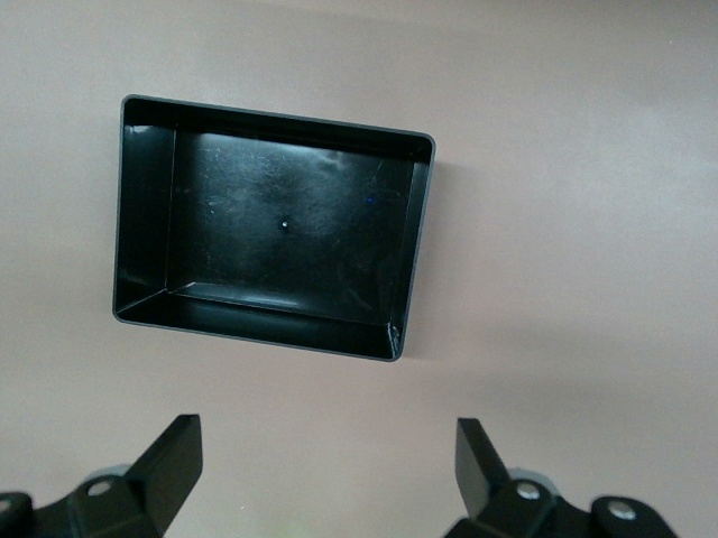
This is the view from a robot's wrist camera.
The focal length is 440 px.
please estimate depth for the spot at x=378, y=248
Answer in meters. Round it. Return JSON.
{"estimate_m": 0.56}
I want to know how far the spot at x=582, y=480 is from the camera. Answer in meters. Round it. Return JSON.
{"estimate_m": 0.60}
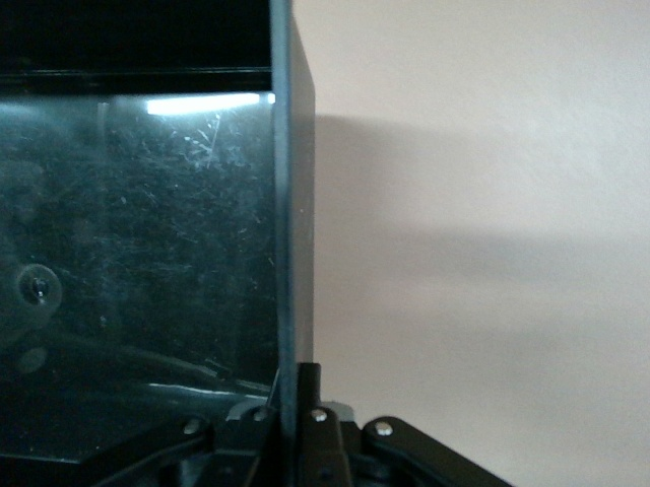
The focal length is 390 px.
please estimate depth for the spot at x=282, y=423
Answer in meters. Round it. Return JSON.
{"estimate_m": 0.11}
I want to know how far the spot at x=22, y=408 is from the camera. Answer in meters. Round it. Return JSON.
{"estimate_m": 0.24}
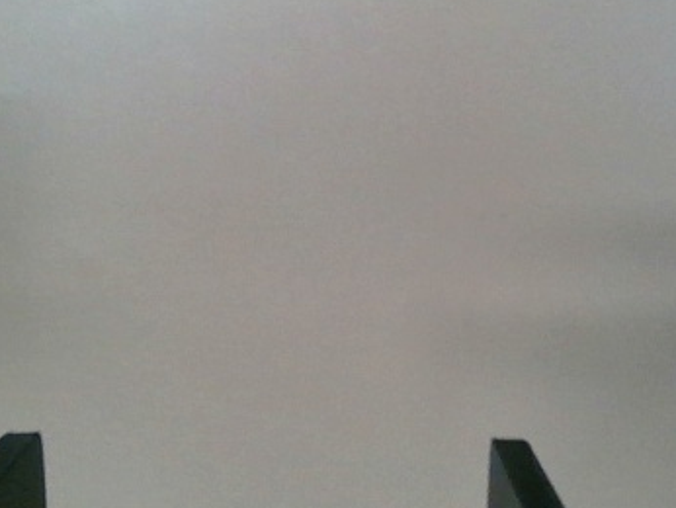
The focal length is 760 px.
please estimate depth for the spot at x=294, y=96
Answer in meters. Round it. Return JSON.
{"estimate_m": 0.55}
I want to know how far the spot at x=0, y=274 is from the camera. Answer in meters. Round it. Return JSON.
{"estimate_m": 0.61}
